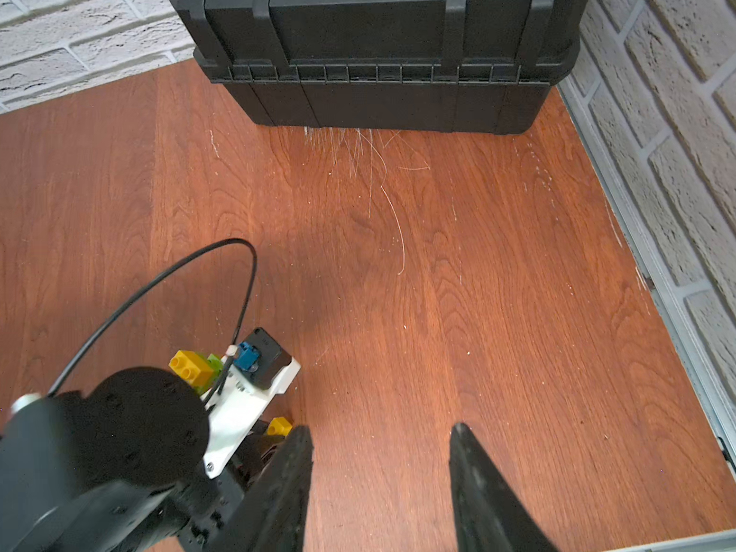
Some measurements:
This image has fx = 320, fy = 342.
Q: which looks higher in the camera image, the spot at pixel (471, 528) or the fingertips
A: In the camera image, the fingertips appear higher than the spot at pixel (471, 528).
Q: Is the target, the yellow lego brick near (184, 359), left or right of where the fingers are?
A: Confirmed: left.
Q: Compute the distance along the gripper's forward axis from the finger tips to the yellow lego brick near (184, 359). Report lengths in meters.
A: Roughly 0.140 meters.
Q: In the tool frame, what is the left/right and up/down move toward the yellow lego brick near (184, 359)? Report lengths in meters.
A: Move the gripper 0.167 meters left and 0.098 meters down.
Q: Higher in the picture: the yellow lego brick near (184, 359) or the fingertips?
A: In the picture, the yellow lego brick near (184, 359) appears higher than the fingertips.
